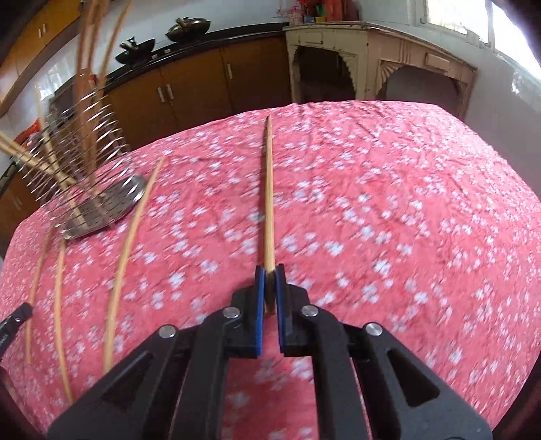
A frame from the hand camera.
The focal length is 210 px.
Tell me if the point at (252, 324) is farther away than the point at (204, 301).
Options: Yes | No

No

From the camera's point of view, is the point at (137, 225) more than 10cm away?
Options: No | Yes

Yes

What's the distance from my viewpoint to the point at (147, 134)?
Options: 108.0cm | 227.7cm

108.0cm

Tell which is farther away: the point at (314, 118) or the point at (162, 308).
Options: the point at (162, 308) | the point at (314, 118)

the point at (314, 118)

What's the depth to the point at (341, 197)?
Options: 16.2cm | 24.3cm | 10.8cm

16.2cm

